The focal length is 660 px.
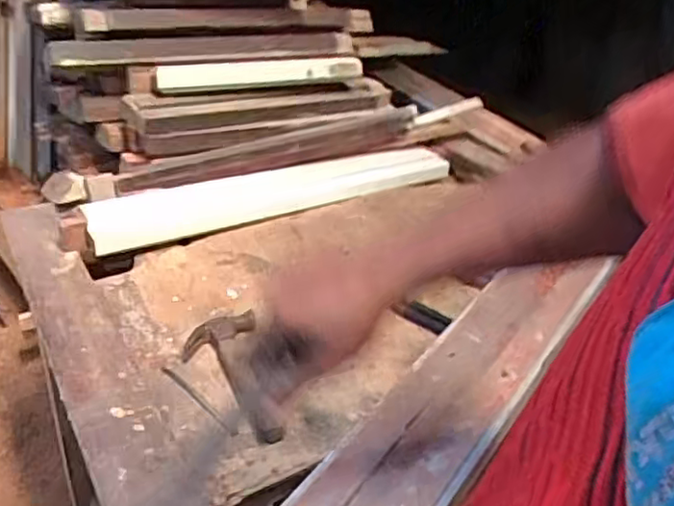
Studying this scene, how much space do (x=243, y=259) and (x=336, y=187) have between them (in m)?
0.303

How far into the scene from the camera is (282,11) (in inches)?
60.03

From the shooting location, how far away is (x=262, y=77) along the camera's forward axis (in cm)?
150.8

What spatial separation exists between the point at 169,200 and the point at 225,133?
0.833 feet

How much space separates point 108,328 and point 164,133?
54.5cm

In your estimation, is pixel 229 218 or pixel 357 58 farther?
pixel 357 58

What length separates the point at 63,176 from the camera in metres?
1.465

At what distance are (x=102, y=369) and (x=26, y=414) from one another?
89.3cm

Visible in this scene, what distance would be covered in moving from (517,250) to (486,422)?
312 millimetres

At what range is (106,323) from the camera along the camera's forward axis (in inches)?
38.16

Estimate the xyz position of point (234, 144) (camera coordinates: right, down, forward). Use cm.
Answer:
(-21.9, -23.0, 138.3)

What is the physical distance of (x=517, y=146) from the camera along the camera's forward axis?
187.0 cm

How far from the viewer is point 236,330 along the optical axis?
0.969 m

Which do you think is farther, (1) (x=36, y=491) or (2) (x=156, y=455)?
(1) (x=36, y=491)

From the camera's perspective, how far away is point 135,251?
1140 mm

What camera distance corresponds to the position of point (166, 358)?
93.7cm

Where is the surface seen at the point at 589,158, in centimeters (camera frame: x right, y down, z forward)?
(17.4, -6.6, 46.7)

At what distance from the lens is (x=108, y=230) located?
3.669 feet

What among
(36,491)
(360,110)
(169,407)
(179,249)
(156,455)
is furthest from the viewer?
(360,110)

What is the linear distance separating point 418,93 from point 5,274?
143.5cm

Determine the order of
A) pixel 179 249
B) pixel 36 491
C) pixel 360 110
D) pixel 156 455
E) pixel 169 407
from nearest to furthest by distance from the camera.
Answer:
pixel 156 455 → pixel 169 407 → pixel 179 249 → pixel 36 491 → pixel 360 110

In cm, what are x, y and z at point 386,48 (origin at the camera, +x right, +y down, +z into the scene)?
(13.7, -56.5, 182.9)

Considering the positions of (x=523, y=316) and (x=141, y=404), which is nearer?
(x=141, y=404)
